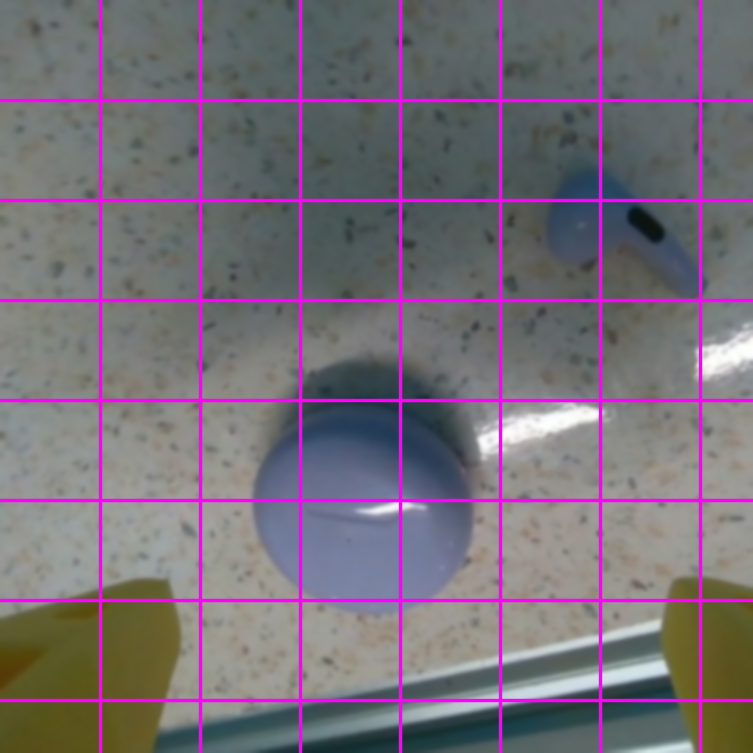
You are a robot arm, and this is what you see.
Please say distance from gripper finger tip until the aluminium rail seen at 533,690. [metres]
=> 0.092 m.
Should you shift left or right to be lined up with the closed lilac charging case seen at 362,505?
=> Left.
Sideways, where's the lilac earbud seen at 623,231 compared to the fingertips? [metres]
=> Right by 0.035 m.
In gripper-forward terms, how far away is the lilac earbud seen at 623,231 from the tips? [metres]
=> 0.037 m.
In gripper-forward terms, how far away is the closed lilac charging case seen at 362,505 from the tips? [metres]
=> 0.034 m.
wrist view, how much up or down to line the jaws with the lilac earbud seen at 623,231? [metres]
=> Up by 0.049 m.
